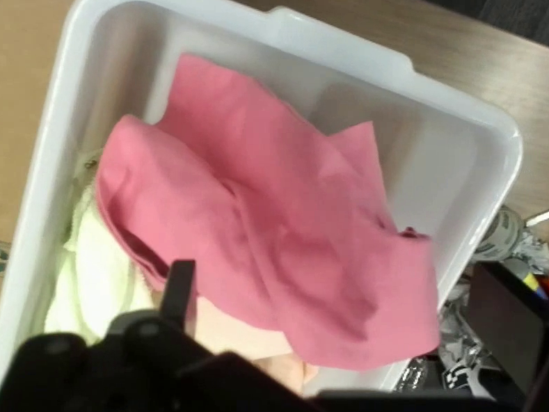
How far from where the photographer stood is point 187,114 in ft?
1.12

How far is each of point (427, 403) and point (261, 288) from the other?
0.19 metres

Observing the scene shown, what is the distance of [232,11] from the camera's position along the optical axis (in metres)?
0.25

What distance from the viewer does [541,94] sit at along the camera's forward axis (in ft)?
2.30

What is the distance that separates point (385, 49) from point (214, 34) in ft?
0.40

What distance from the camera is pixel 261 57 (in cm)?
34.9

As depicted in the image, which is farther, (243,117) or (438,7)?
(438,7)

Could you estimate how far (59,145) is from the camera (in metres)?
0.26

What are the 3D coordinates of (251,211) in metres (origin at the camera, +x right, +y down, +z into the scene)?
(-0.014, 0.003, 0.293)

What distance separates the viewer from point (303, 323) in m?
0.27

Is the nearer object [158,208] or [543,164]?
[158,208]

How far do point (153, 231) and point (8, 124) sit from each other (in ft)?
0.48

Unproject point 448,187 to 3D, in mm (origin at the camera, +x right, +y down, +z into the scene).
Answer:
(116, -12, 353)

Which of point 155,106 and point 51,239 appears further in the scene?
point 155,106

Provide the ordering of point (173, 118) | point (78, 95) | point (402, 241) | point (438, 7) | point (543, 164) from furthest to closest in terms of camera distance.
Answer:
1. point (543, 164)
2. point (438, 7)
3. point (173, 118)
4. point (78, 95)
5. point (402, 241)

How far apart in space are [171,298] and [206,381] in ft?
0.14

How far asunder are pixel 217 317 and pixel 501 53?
52.2cm

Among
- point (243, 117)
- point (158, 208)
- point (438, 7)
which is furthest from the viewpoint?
point (438, 7)

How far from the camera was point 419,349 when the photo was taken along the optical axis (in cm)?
26.6

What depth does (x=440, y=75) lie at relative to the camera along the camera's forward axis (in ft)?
2.18

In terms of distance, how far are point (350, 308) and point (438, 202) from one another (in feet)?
0.47

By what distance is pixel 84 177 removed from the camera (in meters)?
0.31

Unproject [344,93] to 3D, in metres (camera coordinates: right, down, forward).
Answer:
(0.049, -0.080, 0.369)
